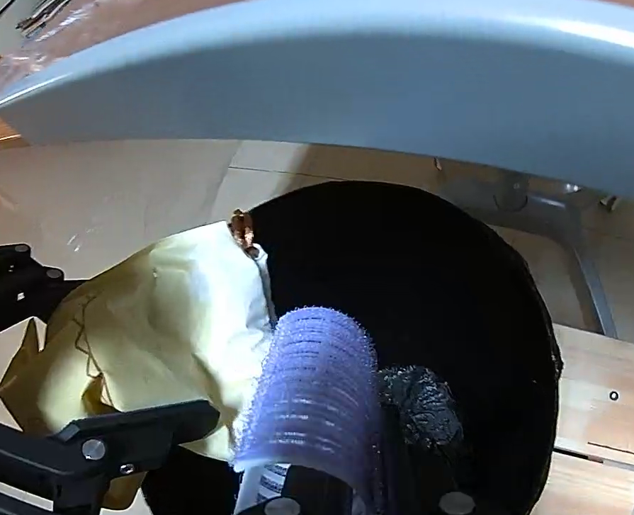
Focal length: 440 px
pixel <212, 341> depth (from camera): 6.1 inches
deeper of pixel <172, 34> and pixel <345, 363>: pixel <345, 363>
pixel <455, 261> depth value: 8.2 inches
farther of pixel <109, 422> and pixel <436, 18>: pixel <109, 422>
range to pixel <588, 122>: 2.4 inches
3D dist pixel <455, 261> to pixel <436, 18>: 6.3 inches
